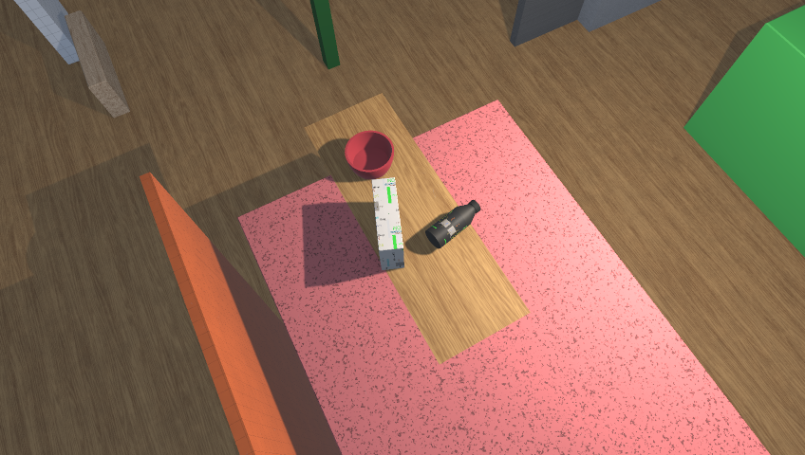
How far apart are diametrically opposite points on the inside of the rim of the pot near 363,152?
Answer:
0.10 metres
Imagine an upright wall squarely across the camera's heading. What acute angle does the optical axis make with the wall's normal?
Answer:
65°
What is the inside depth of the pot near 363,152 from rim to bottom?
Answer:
0.05 metres
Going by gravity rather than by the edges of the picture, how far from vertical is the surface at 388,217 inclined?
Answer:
90°
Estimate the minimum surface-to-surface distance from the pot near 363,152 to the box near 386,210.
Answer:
0.05 metres
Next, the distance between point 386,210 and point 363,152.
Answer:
0.25 metres
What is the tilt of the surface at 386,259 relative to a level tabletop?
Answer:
90°
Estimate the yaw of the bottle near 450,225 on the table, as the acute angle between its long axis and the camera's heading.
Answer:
52°
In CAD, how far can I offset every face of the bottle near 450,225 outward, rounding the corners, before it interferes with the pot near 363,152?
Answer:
0.17 metres
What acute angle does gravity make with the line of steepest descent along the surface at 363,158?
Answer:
90°
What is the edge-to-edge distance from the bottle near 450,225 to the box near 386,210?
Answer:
0.05 metres
